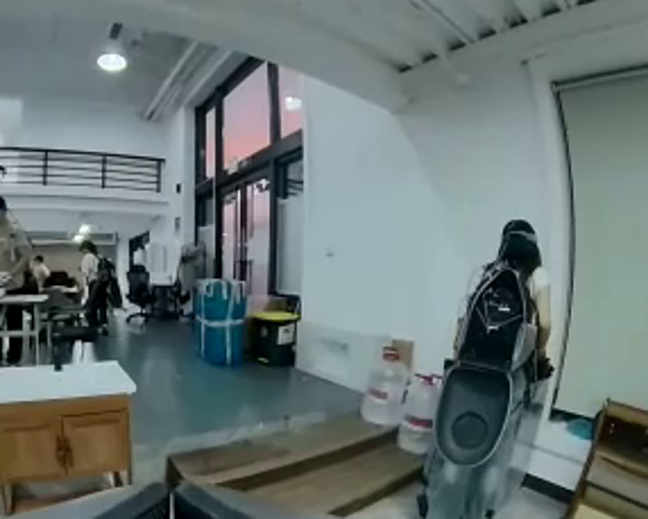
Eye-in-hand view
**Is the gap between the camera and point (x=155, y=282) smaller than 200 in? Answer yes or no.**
No

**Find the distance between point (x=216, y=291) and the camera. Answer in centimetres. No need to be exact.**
Estimated at 340 cm.

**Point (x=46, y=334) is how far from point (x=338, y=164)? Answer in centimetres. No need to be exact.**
Roughly 318 cm in a straight line.

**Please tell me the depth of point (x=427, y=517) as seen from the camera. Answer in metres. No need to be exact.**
1.60 m from the camera.

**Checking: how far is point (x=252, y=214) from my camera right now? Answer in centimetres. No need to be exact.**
It's about 530 cm away.

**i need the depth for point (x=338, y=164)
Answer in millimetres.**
Roughly 3591 mm.

